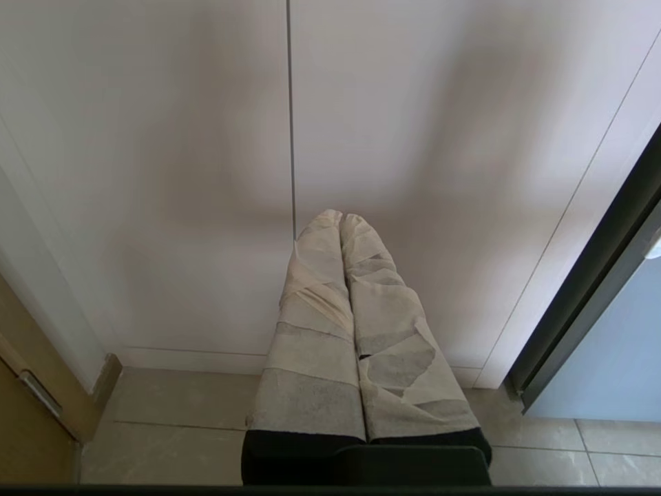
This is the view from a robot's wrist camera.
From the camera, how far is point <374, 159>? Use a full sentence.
Seen from the camera, point <374, 159> lies at a depth of 0.711m.
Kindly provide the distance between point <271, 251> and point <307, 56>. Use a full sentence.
The distance from point <271, 251> to point <307, 56> is 0.370m.
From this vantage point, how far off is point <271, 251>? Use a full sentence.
In this image, the depth of point <271, 251> is roughly 0.850m.
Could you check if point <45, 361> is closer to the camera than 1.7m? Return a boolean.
True
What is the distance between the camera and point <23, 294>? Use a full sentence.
Point <23, 294> is at a depth of 0.744m.
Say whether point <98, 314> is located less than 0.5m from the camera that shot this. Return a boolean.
False
